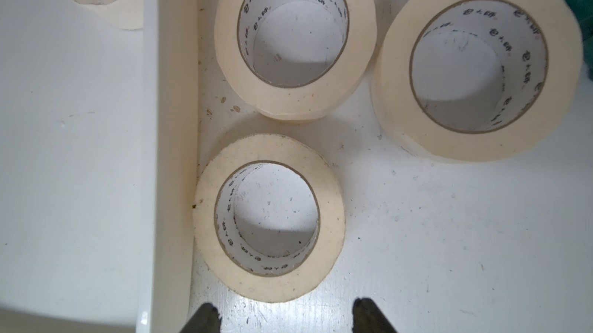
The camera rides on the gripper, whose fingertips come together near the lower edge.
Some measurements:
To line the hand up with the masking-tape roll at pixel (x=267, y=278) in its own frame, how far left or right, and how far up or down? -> left by 1.4 centimeters, down by 5.9 centimeters
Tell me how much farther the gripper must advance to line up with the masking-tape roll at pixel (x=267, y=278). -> 7.4 centimeters
